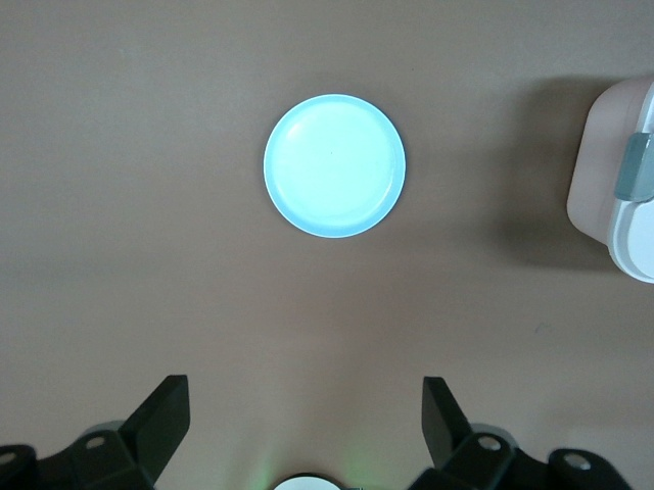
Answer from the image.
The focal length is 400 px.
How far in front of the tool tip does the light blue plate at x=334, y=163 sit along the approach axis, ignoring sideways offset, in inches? 15.0 in
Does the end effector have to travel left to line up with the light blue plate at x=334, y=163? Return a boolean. False
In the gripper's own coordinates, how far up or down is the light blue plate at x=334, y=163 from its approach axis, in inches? Up by 5.7 in
